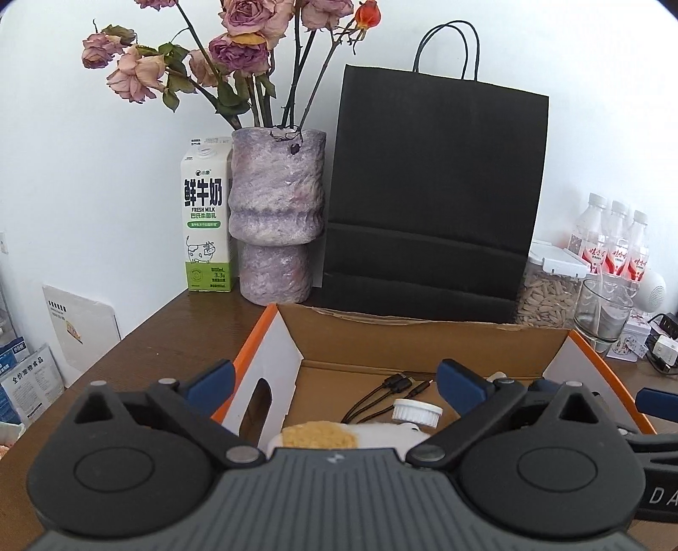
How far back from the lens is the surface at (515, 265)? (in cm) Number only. 35
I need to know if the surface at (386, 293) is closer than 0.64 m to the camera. yes
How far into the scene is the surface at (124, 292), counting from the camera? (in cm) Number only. 64
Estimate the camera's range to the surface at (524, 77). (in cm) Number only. 35
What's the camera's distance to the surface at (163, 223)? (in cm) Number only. 55
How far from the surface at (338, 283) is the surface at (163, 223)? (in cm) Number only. 39
